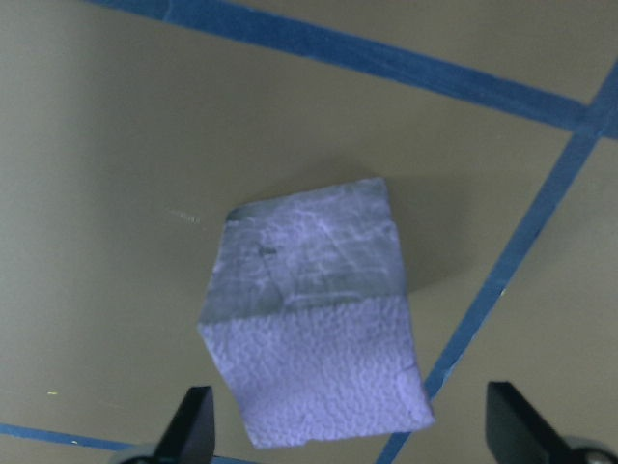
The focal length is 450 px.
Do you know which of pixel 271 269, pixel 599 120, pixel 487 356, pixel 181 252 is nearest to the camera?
pixel 271 269

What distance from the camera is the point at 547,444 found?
10.9cm

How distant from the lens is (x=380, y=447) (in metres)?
0.255

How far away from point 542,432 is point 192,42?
0.148 m

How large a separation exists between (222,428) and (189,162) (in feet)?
0.521

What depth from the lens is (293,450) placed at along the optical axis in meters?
0.260

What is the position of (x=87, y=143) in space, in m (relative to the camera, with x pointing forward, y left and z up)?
(0.158, 0.080, 0.030)

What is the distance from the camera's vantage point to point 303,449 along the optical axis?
0.258m

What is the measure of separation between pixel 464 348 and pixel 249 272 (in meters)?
0.127

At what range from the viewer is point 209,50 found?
14.1cm

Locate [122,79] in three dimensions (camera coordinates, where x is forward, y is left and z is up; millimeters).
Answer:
(146, 63, 49)

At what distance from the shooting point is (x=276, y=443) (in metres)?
0.139

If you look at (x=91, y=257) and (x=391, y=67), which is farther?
(x=91, y=257)

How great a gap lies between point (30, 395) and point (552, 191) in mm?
268

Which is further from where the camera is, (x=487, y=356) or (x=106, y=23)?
(x=487, y=356)

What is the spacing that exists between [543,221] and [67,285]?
199 millimetres

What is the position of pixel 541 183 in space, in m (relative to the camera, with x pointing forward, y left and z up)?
(0.164, -0.083, 0.017)

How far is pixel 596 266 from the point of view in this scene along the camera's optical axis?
0.603 ft

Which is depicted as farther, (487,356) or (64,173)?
(487,356)

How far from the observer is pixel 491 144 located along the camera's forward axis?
0.156 m

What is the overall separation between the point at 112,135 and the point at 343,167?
0.082m

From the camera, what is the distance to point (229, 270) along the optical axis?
135 millimetres

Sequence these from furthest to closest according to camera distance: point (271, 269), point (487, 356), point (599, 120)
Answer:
point (487, 356)
point (599, 120)
point (271, 269)
